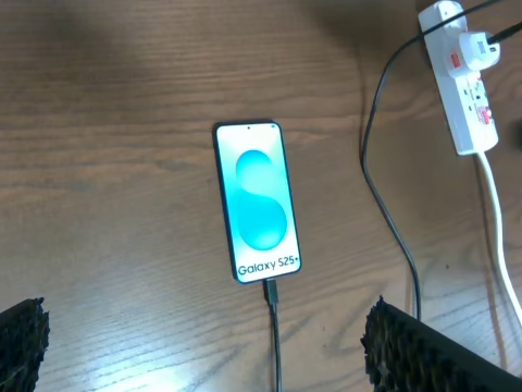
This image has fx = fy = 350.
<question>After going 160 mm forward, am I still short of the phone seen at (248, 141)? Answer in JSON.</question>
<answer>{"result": true}</answer>
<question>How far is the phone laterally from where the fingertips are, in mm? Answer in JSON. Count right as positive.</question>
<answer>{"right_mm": 40}</answer>
